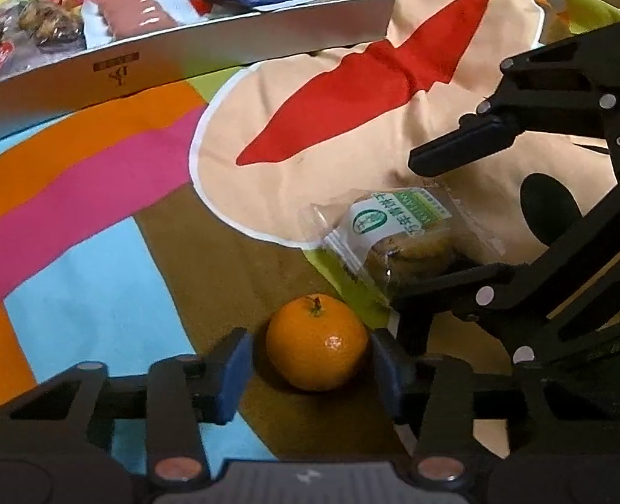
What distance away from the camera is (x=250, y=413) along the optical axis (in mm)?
149

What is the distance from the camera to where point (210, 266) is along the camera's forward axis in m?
0.174

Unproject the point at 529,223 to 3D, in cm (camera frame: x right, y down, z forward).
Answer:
(11.3, -1.4, 21.0)

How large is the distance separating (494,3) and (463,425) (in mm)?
322

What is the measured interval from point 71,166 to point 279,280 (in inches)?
4.17

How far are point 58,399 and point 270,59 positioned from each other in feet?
0.715

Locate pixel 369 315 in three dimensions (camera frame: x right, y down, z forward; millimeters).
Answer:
(25, 26, 183)

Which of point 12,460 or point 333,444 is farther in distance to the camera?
point 333,444

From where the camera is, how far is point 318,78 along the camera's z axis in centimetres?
24.1

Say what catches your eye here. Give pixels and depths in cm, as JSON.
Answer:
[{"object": "mandarin", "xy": [316, 341], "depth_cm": 15.0}]

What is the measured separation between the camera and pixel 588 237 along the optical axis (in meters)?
0.120

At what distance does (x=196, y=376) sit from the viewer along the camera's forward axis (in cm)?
10.5

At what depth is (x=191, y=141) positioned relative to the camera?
0.200 m

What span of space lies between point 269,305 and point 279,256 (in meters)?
0.024

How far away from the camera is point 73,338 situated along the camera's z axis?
0.141 metres

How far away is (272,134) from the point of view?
0.707 feet

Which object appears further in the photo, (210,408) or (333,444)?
(333,444)

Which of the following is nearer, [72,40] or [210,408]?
[210,408]
